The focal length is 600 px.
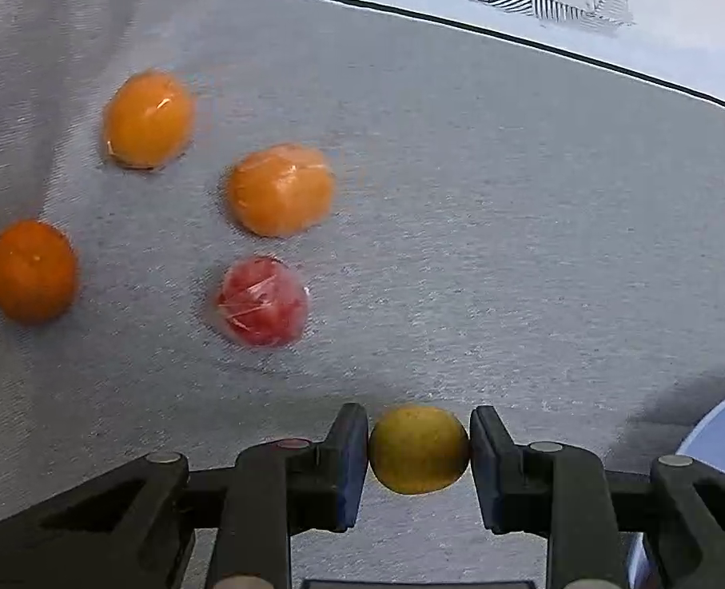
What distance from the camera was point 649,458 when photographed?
21.1cm

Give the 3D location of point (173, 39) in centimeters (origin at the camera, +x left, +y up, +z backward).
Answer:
(9.8, 12.6, -26.9)

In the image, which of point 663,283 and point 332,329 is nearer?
point 332,329

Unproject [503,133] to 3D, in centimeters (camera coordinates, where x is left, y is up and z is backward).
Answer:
(-6.7, 7.7, -27.2)

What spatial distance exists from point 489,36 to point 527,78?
35 mm

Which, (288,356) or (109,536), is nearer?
(109,536)

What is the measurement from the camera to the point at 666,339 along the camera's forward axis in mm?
235

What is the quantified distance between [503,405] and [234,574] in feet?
0.540

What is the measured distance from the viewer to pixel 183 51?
10.57 inches

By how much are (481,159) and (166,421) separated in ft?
0.576

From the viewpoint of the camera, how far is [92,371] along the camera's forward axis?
20.3 centimetres

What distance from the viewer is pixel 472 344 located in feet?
0.737

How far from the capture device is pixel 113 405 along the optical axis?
0.198 metres

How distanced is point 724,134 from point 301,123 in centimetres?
24.6

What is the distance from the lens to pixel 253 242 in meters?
0.232

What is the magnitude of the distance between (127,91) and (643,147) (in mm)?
252

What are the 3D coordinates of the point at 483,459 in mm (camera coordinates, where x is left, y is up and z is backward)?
(-25, -35, -119)

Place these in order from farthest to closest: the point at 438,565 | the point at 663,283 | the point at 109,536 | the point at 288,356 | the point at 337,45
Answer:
the point at 337,45
the point at 663,283
the point at 288,356
the point at 438,565
the point at 109,536

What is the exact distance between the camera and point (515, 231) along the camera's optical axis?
0.817 ft

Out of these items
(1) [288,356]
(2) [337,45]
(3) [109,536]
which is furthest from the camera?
(2) [337,45]

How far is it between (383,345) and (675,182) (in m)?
0.181

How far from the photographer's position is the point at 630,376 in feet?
0.741

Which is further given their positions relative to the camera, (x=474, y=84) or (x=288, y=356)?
(x=474, y=84)
